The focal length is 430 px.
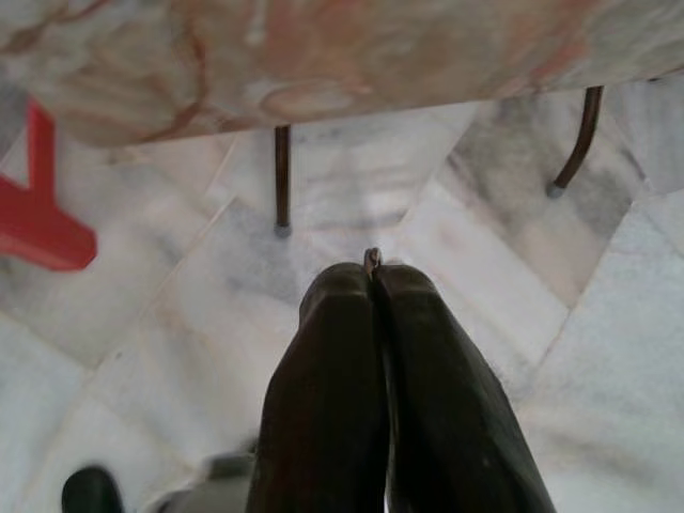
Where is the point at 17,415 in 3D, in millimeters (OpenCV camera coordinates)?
(-441, 224, 591)

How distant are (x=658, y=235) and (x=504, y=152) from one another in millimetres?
312

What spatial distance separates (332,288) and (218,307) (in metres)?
0.61

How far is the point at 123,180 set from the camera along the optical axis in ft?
2.21

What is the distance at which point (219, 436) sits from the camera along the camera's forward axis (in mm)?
612

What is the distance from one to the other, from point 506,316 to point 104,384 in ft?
2.03

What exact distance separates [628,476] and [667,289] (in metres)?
0.32

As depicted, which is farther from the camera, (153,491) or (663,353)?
(663,353)

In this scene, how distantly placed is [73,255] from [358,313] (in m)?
0.69

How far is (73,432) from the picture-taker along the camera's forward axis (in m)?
0.59

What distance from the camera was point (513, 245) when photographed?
0.73m

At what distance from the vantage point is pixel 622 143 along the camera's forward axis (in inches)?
31.18

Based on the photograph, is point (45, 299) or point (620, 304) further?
point (620, 304)

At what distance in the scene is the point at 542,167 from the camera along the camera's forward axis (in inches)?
29.93

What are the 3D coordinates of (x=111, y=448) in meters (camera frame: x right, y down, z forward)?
(-0.314, 0.271, 0.594)

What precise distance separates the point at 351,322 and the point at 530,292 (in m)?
0.72

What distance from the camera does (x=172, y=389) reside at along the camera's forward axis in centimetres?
61.9

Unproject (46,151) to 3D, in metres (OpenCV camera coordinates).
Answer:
(-0.439, -0.151, 0.645)

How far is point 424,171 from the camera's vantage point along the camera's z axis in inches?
29.00

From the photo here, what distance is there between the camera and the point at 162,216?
67.1cm

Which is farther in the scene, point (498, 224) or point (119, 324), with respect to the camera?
point (498, 224)
